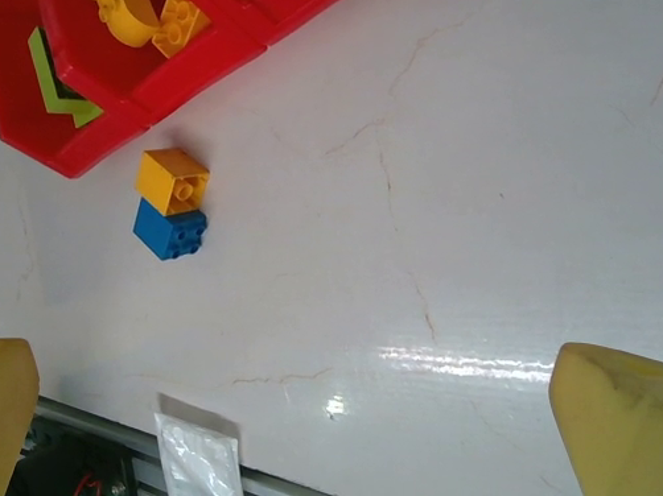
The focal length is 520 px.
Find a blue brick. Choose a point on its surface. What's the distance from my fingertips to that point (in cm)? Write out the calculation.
Where the fingertips would meet: at (294, 366), depth ≈ 9.4 cm
Blue brick: at (173, 236), depth ≈ 35.6 cm
Ahead = object depth - fingertip depth = 35.6 - 9.4 = 26.2 cm
Right of the fingertips ≈ -7.9 cm
Down from the fingertips ≈ 0.5 cm
Distance = sqrt(ahead^2 + right^2 + down^2) = sqrt(26.2^2 + (-7.9)^2 + 0.5^2) = 27.4 cm
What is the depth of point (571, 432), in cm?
8.9
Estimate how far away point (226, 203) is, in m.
0.362
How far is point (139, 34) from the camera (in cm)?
34.5
